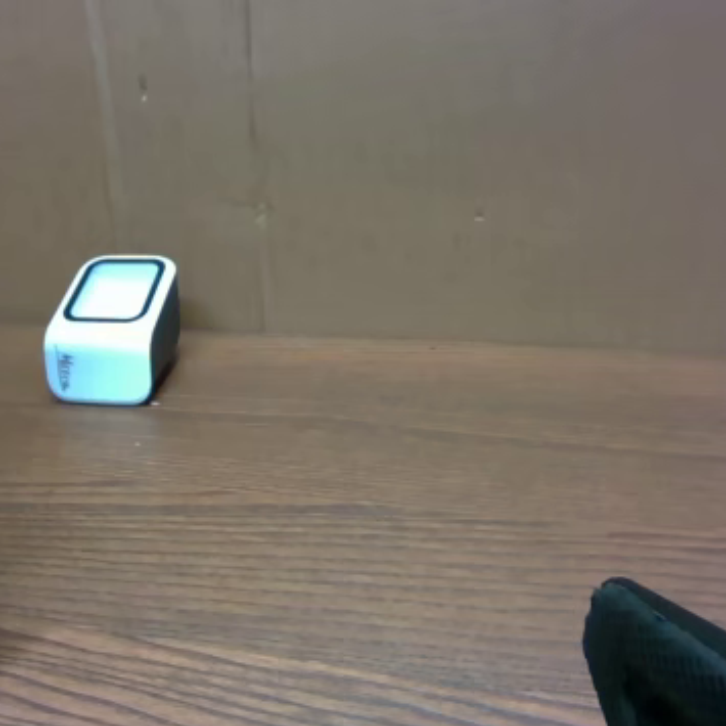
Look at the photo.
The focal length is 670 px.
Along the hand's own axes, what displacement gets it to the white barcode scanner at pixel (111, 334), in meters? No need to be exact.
0.13 m left / 0.12 m down / 0.40 m forward
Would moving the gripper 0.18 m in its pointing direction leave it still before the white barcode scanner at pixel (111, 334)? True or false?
true
